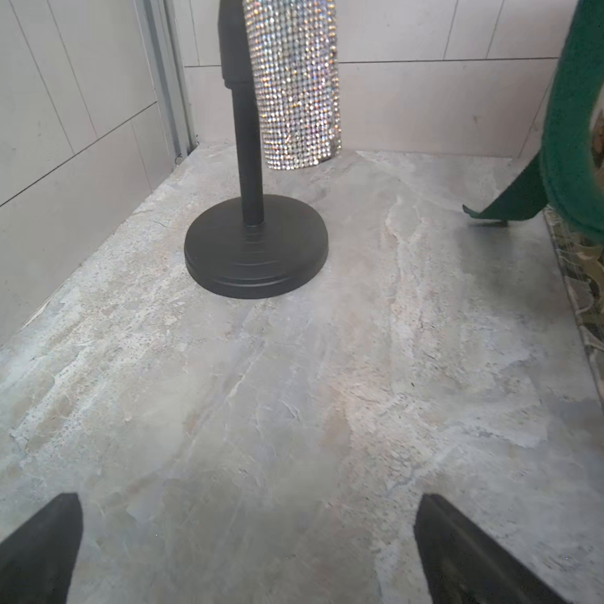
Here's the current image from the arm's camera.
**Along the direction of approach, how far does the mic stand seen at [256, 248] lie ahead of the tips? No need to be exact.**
7 in.

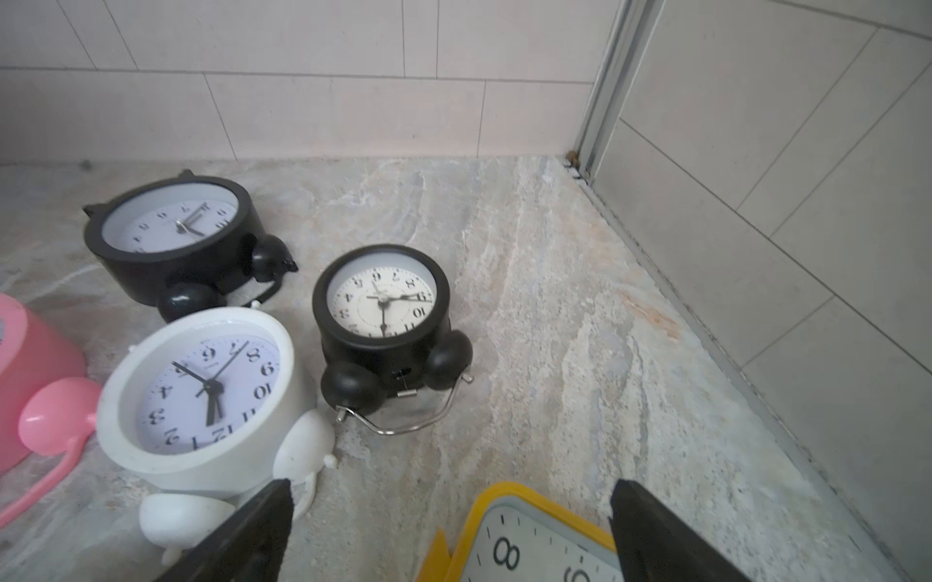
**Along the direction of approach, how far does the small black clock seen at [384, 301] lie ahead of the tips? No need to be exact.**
5 in.

